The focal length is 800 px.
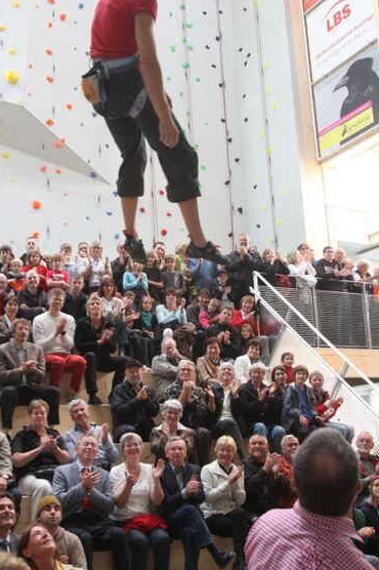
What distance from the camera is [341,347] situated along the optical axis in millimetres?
10070

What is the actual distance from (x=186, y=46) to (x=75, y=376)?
706 cm

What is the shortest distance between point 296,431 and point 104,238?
212 inches

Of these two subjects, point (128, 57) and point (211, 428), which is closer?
point (128, 57)

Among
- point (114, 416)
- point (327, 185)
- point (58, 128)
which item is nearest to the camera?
point (114, 416)

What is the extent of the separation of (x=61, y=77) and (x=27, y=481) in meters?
7.33

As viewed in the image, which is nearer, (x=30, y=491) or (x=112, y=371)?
(x=30, y=491)

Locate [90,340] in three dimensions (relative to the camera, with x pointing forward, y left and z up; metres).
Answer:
(6.88, 0.86, -0.48)

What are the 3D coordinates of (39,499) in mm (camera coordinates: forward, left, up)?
(4539, 858, -1226)

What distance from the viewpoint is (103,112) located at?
4116 mm

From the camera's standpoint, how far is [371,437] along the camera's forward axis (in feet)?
23.2

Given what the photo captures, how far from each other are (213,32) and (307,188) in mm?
2925

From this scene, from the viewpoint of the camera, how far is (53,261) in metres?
8.03

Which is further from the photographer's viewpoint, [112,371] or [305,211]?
[305,211]

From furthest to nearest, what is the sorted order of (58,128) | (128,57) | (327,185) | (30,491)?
1. (327,185)
2. (58,128)
3. (30,491)
4. (128,57)

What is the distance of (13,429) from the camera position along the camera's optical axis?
594 centimetres

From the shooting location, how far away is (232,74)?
1308cm

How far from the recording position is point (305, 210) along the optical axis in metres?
12.6

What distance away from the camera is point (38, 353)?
247 inches

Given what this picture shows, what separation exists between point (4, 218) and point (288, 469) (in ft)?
21.1

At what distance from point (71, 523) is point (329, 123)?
938cm

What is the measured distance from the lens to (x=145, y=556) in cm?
499

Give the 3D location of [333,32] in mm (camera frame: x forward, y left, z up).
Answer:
(12820, -2305, 4047)
